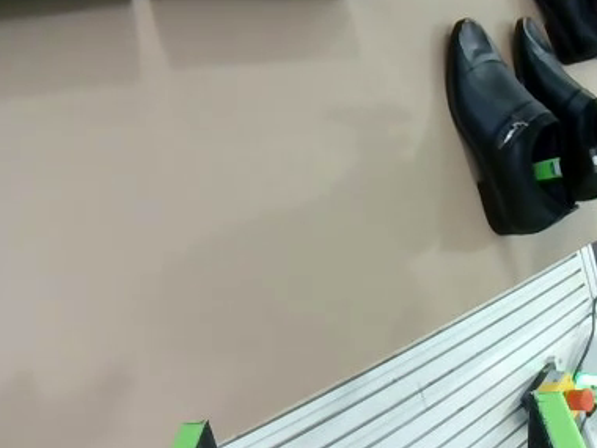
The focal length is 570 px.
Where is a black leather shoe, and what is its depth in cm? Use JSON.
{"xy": [508, 131], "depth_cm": 61.6}
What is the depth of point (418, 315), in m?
0.584
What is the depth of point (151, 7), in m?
0.437
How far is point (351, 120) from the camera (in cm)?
56.0
